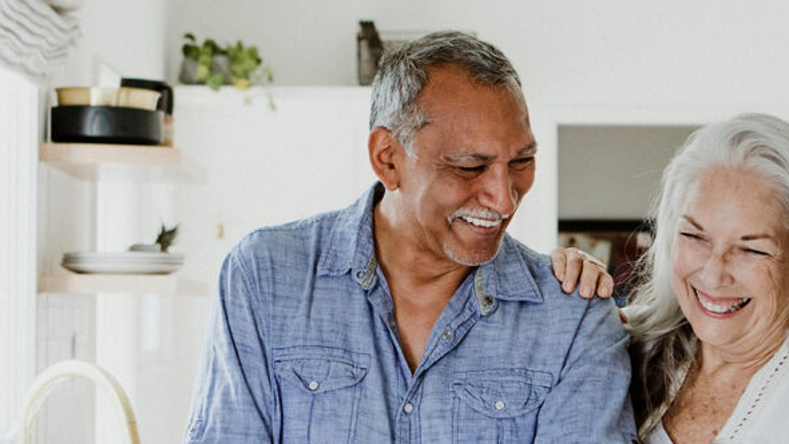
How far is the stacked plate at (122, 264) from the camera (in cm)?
372.5
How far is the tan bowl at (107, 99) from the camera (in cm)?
363.7
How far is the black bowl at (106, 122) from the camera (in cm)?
363.5
